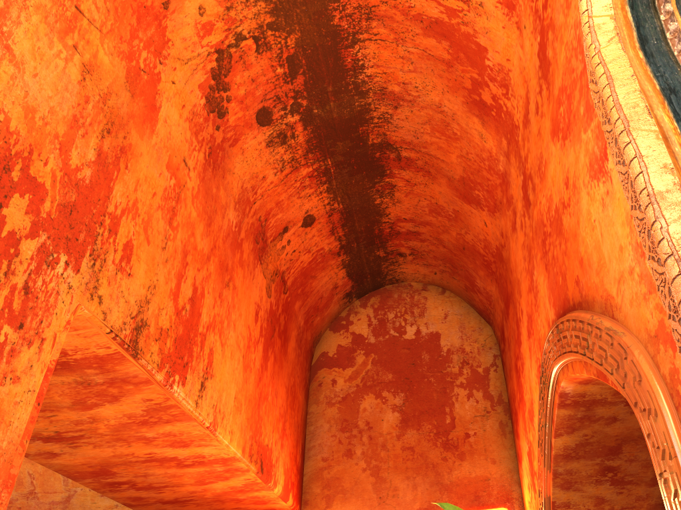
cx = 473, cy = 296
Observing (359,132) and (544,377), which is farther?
(359,132)

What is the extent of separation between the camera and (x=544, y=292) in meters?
3.48

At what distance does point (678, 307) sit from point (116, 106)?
2622 mm

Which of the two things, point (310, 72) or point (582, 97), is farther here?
point (310, 72)

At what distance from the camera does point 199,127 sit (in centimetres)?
348

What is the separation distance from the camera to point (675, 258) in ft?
4.65

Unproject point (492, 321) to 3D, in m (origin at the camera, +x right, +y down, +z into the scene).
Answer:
(0.17, 0.28, 6.21)

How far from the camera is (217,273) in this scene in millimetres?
3636

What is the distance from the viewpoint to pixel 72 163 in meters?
2.23

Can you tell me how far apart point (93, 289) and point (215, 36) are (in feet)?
6.27

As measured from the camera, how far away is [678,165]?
1.56 meters

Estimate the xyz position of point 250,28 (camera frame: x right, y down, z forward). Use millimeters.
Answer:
(-1479, -1712, 3622)

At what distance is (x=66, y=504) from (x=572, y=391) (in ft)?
16.2

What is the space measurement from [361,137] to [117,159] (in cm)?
245

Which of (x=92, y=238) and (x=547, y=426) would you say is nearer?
(x=92, y=238)

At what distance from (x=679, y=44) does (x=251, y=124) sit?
123 inches

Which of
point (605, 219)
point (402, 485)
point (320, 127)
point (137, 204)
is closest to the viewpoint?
point (605, 219)

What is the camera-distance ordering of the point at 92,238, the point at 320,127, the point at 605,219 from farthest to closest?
the point at 320,127
the point at 92,238
the point at 605,219

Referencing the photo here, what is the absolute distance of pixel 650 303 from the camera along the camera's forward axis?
1794 millimetres

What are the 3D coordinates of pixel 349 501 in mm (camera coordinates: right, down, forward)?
(-1158, 1922, 5290)

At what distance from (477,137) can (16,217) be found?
3.08 metres

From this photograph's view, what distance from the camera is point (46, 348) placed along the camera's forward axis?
2003mm

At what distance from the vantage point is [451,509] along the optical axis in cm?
419
